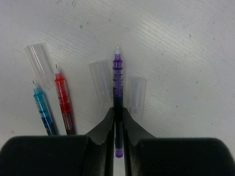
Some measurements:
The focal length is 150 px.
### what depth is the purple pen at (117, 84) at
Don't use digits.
Five inches

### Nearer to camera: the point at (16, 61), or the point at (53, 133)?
The point at (16, 61)

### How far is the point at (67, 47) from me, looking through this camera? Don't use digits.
Five inches

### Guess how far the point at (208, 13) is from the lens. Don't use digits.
Five inches

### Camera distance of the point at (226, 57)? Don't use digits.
Five inches

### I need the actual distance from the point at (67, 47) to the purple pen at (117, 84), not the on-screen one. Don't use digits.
Two inches

